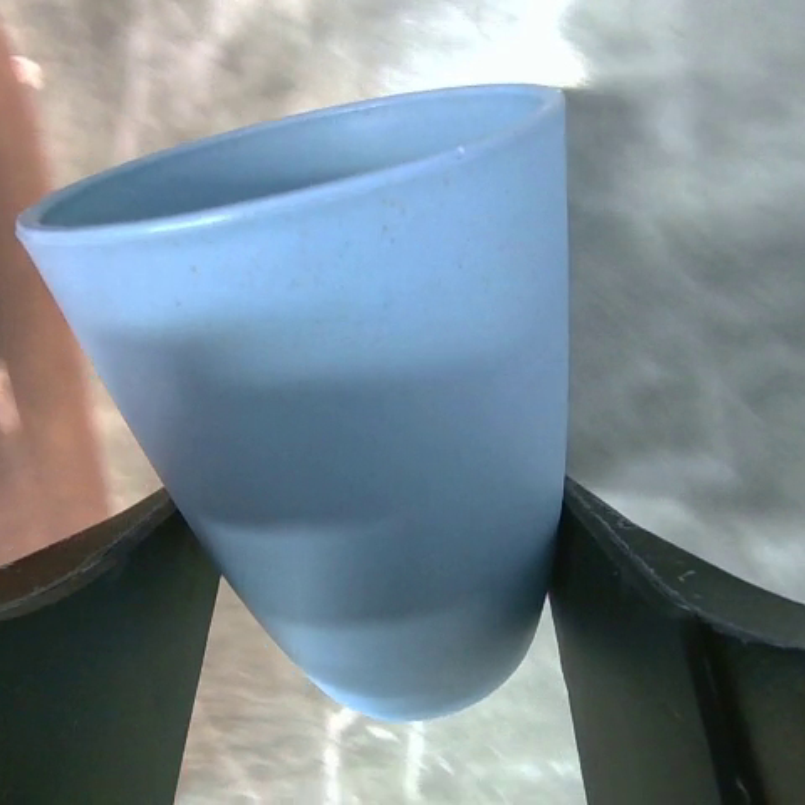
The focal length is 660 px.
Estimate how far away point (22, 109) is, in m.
0.162
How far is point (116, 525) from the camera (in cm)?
10.6
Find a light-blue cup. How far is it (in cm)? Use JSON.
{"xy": [312, 302], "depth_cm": 6.9}
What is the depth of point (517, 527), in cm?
10.5
